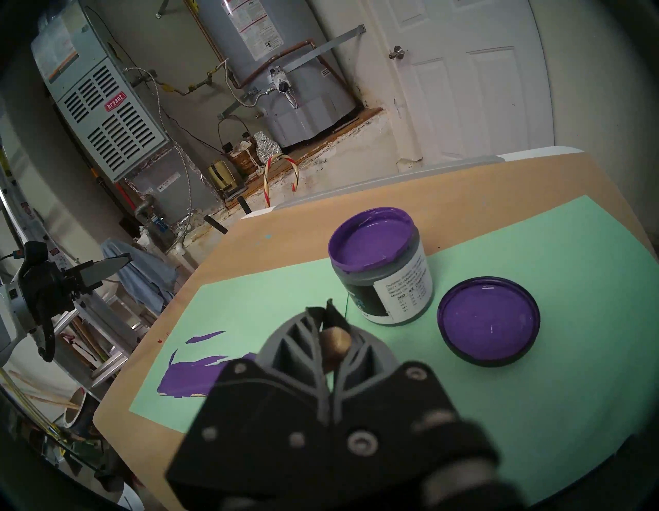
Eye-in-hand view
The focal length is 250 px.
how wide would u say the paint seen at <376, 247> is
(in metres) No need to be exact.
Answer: Best guess: 0.06m.
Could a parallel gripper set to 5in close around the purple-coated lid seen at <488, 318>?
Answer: yes
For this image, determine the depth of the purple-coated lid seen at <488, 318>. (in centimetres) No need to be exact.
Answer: It's about 17cm away.
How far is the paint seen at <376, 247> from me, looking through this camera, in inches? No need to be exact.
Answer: That's 8in.
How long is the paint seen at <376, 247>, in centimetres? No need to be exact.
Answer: Somewhere around 10cm.
